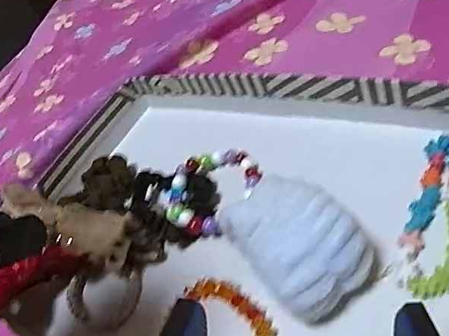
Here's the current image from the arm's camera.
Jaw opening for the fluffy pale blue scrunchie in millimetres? 48
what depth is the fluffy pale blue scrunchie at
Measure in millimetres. 199
